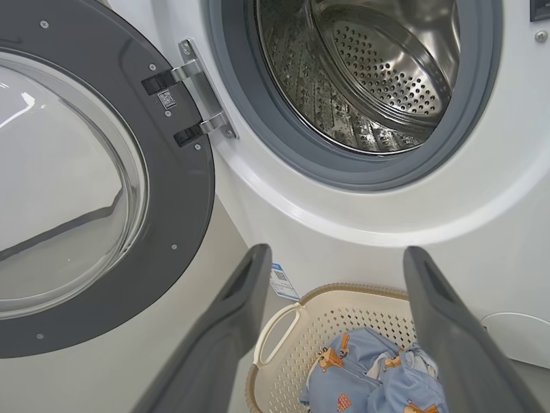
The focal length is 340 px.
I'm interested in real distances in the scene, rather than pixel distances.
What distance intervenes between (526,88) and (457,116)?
5.9 cm

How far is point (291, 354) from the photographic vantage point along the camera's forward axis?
19.60 inches

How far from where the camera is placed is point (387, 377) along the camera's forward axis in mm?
406

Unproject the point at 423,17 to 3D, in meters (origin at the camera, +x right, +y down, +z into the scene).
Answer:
(0.250, -0.322, 0.529)

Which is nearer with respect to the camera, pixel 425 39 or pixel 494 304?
pixel 494 304

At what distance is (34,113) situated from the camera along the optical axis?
396 millimetres

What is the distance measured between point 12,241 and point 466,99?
0.523 metres

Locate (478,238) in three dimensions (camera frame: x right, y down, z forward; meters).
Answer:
(0.217, 0.036, 0.329)

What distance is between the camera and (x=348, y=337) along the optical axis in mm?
513

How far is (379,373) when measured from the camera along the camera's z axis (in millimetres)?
461

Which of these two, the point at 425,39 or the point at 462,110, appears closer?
the point at 462,110

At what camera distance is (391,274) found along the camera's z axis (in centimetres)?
45.2

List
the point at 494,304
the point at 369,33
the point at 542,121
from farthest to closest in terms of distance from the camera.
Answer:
the point at 369,33
the point at 494,304
the point at 542,121

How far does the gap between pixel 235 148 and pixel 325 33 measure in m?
0.340

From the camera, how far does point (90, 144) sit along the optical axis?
0.424 metres

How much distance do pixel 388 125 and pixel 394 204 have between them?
339 millimetres

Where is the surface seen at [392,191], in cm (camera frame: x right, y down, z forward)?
(14.3, -1.7, 39.3)

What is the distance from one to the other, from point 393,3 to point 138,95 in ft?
1.452

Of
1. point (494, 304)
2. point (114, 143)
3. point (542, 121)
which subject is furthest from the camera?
point (114, 143)

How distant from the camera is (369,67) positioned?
2.119 ft

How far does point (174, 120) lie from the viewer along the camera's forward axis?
45.6 centimetres

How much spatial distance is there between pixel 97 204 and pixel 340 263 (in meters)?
0.341

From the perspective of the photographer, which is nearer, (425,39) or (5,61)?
(5,61)
